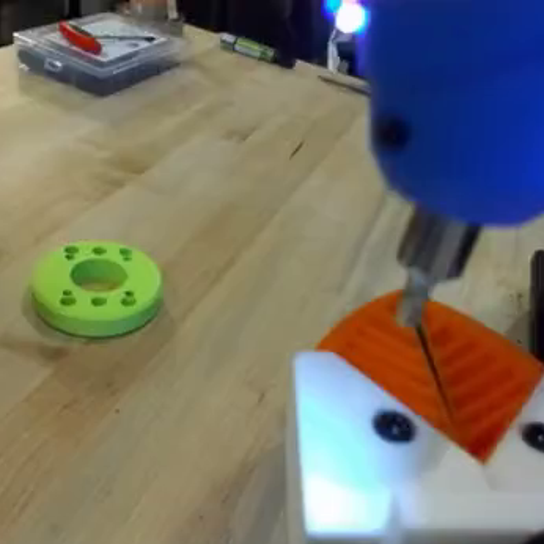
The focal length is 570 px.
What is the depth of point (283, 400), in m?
0.365
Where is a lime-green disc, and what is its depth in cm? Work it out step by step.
Location: (98, 277)
Endpoints: (32, 289), (161, 289)
Apparent size = 161 − 32 = 129 px
True size ≈ 8.4 cm
Depth = focal length × true size / apparent size = 570 × 8.4 / 129 = 37.1 cm
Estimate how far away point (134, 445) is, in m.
0.319
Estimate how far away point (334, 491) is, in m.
0.101
